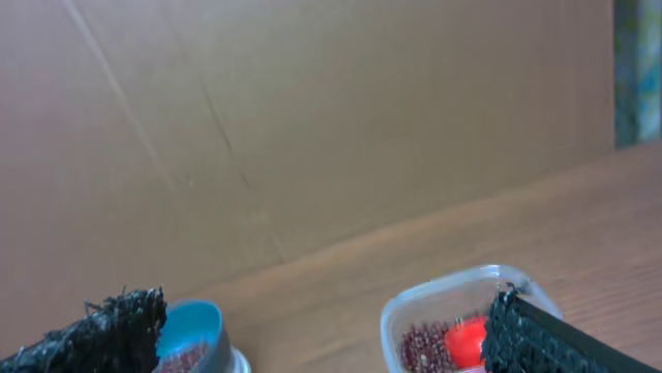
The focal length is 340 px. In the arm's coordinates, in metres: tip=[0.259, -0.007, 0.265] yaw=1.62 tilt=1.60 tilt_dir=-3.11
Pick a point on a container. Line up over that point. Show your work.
Container: pixel (460, 293)
Going straight down, the gripper lands: below the image
Gap right in the image ≈ 0.072 m
Gap up in the image ≈ 0.219 m
Image right, in the arm's axes = (cos(yaw), sin(yaw)) = (cos(1.62), sin(1.62)) = (-0.049, 0.999)
Image up, in the arm's axes = (-sin(yaw), cos(yaw)) = (-0.999, -0.049)
Move = gap right × image right + gap up × image up = 0.072 × (-0.049, 0.999) + 0.219 × (-0.999, -0.049) = (-0.222, 0.061) m
Goal = tip + move = (0.259, -0.007) + (-0.222, 0.061) = (0.037, 0.054) m
Distance to move = √((-0.222)² + 0.061²) = 0.230 m
Lined up already (within 0.02 m)? 0.230 ≥ 0.02, so no
